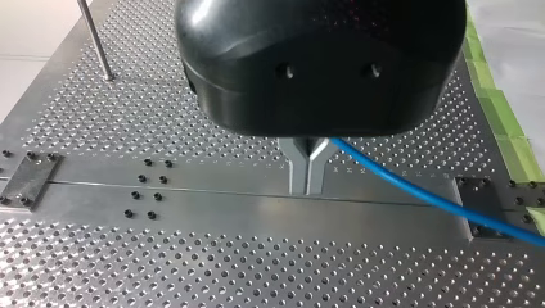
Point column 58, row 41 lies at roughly 1754 millimetres from the camera.
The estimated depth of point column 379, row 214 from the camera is 525 millimetres.
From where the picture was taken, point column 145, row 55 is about 751 millimetres away.
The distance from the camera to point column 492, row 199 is 543 millimetres.
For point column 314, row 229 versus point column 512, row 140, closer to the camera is point column 314, row 229.
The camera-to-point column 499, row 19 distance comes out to 871 millimetres.
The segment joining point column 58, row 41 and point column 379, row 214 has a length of 1773 millimetres.
